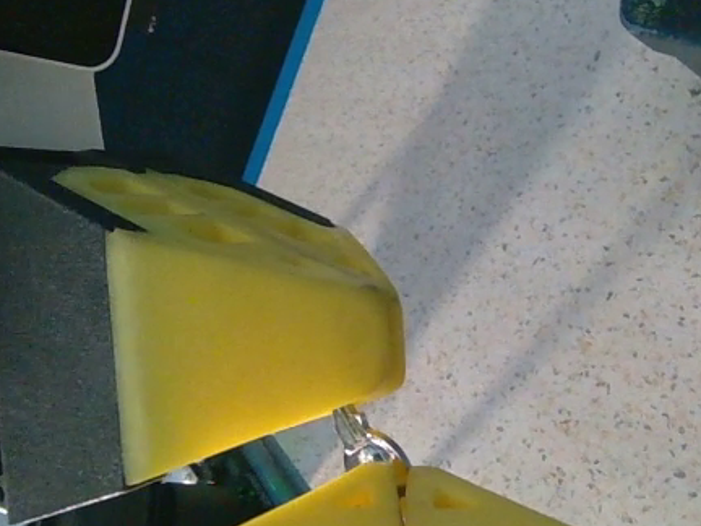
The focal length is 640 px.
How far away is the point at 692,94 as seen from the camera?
0.841 feet

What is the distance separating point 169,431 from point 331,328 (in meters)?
0.025

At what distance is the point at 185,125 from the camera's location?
2.300 ft

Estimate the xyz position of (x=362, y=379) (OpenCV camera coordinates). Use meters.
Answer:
(0.002, 0.016, 0.089)

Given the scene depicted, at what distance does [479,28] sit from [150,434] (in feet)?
1.235

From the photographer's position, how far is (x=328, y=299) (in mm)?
87

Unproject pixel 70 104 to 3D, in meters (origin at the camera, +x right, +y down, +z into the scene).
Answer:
(-0.059, -0.034, 0.139)

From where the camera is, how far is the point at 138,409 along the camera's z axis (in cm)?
8.4

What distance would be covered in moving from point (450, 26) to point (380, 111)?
83 millimetres

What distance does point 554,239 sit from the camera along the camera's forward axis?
301 millimetres

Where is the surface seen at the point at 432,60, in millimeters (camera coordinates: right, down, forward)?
(57, -141, 439)

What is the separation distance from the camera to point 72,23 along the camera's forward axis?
131mm

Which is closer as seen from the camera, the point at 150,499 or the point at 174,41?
the point at 150,499

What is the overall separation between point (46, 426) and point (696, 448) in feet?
0.695

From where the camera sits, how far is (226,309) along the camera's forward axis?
0.085 m

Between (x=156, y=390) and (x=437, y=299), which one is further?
(x=437, y=299)

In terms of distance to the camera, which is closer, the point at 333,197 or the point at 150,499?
the point at 150,499

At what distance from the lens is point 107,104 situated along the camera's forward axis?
662mm

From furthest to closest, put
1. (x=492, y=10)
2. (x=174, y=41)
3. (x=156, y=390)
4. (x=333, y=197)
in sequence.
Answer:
(x=174, y=41)
(x=333, y=197)
(x=492, y=10)
(x=156, y=390)

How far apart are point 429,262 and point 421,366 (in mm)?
62

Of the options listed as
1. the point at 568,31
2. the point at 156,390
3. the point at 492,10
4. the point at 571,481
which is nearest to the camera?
the point at 156,390

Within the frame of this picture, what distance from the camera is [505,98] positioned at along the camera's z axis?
14.18 inches
